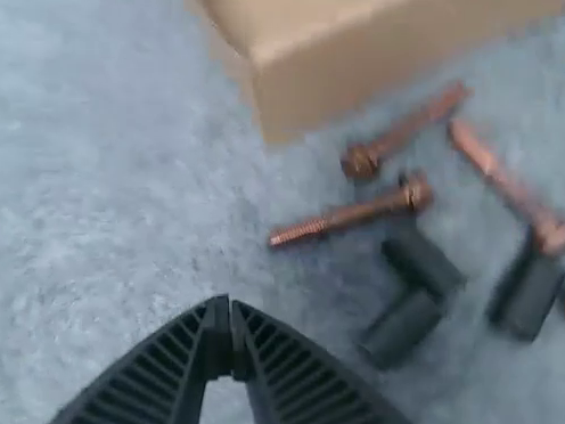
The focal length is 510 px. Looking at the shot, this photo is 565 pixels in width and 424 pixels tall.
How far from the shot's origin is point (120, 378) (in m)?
0.095

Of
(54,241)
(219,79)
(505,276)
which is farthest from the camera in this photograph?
(219,79)

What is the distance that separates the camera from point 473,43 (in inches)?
10.40

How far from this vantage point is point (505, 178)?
0.235 m

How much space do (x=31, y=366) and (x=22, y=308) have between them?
0.028 meters

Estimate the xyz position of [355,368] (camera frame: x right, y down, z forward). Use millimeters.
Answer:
(31, 66, 216)

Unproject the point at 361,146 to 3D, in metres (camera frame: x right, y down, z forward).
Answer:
(0.036, -0.030, 0.240)

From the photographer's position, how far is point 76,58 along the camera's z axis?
11.69 inches

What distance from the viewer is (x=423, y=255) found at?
0.713 feet

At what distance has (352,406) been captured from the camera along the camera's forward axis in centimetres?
9.0

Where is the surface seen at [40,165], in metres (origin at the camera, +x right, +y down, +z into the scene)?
(-0.129, -0.025, 0.270)

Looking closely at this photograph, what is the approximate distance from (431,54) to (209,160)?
4.71 inches

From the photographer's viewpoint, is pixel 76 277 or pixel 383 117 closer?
pixel 76 277

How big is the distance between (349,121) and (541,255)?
0.355 feet

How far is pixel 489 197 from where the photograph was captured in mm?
242

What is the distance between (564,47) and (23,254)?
0.293 metres

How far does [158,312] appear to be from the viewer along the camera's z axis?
23.3 cm

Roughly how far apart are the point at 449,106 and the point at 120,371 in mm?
208

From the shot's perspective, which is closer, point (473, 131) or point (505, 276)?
point (505, 276)

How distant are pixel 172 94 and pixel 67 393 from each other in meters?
0.160

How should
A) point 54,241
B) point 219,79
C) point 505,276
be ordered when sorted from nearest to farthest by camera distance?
point 505,276
point 54,241
point 219,79

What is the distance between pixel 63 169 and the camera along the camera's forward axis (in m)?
0.268

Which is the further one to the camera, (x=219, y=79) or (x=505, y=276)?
(x=219, y=79)
